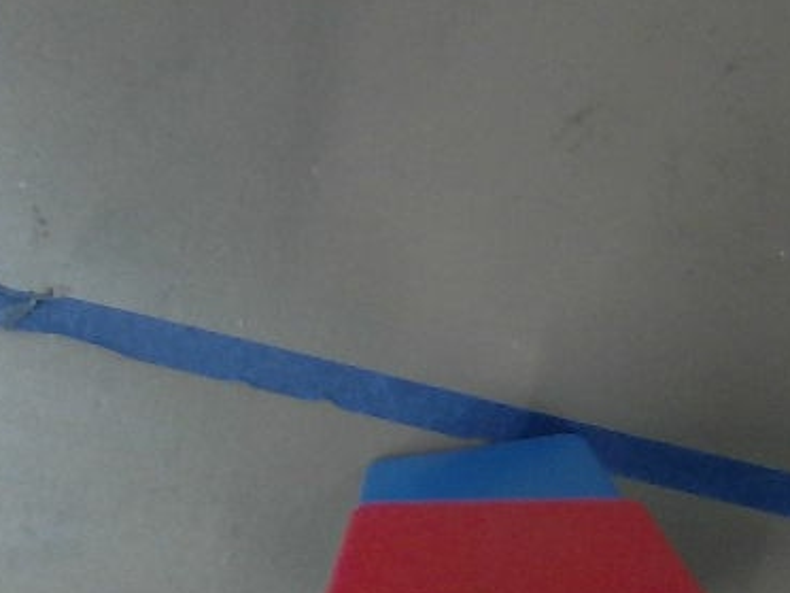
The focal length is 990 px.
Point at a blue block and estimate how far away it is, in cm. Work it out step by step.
Position in the image: (557, 464)
Edge pixels: (367, 471), (601, 467)
Size in the image = √((601 - 367)² + (471 - 467)²) = 234 px
Actual size ≈ 5.0 cm
Depth = focal length × actual size / size in the image = 990 × 5.0 / 234 = 21.2 cm
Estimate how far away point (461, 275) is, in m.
0.208
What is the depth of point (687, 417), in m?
0.215
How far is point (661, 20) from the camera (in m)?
0.196
